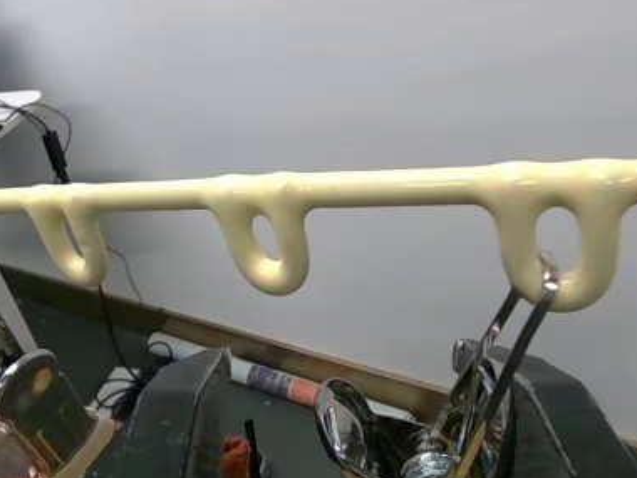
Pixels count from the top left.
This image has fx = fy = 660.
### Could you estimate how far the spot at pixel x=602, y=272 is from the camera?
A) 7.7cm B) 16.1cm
A

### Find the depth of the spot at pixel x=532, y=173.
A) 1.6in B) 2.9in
B

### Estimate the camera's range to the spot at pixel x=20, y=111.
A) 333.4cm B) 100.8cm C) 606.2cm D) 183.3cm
B

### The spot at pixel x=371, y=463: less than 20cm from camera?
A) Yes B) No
A

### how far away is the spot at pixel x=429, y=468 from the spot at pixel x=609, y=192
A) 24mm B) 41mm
B

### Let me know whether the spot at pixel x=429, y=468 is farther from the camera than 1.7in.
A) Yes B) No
A

